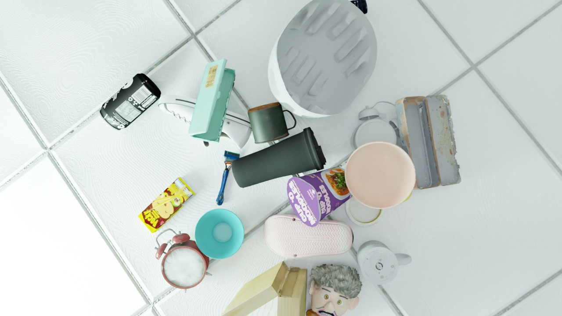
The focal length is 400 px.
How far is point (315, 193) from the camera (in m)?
0.870
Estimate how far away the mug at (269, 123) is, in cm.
94.9
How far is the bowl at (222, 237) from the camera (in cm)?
99.9
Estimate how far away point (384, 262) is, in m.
0.890
